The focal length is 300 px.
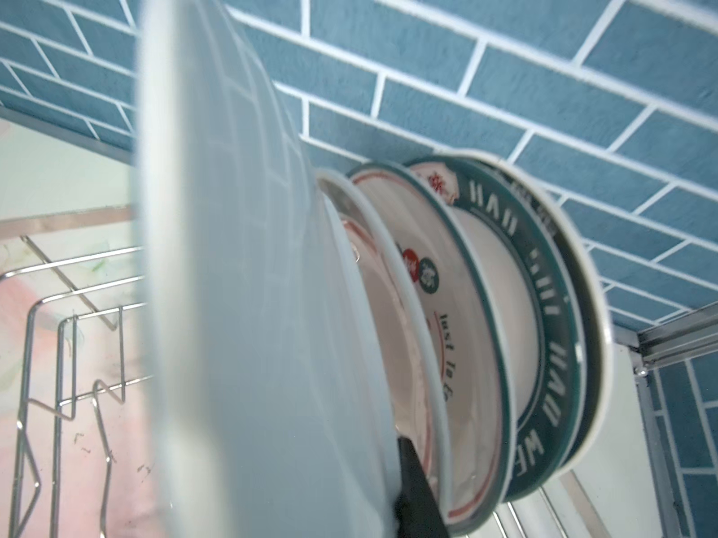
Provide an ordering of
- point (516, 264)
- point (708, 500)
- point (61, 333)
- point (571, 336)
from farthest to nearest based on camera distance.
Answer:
point (708, 500) > point (61, 333) > point (516, 264) > point (571, 336)

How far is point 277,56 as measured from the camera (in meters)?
0.260

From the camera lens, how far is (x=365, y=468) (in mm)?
78

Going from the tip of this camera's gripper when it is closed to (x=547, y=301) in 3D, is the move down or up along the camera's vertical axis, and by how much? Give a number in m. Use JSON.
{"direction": "up", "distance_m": 0.041}

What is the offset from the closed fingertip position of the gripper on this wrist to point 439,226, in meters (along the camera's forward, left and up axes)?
(0.035, -0.031, 0.071)

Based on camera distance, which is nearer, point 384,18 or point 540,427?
point 540,427

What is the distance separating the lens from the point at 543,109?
22.9 centimetres

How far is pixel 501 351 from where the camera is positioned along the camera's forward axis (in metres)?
0.104

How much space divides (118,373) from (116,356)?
15 mm

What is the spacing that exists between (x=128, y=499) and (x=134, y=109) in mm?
353

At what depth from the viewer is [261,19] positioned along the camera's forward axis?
0.243m

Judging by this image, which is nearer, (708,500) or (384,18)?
(384,18)

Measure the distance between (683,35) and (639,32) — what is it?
0.078ft

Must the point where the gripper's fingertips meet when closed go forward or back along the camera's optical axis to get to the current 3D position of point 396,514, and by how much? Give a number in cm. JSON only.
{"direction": "back", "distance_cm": 2.9}

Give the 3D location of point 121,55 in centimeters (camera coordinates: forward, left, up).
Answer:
(30.7, 22.3, 18.8)

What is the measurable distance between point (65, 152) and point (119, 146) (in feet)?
0.186

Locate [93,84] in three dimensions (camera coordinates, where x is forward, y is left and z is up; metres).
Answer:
(0.345, 0.281, 0.182)

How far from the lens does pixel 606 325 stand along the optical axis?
115 millimetres

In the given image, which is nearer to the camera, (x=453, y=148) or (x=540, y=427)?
(x=540, y=427)

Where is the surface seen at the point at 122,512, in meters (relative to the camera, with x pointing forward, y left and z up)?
(0.219, 0.170, -0.164)

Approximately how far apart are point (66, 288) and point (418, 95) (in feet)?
1.160

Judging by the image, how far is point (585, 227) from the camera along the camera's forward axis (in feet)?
0.969

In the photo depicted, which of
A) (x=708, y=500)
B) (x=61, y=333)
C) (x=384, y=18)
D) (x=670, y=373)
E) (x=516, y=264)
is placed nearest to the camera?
(x=516, y=264)

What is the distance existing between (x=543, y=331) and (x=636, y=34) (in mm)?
190

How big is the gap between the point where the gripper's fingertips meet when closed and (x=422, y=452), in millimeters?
33

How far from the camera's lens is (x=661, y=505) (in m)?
0.308

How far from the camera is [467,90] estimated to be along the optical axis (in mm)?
234
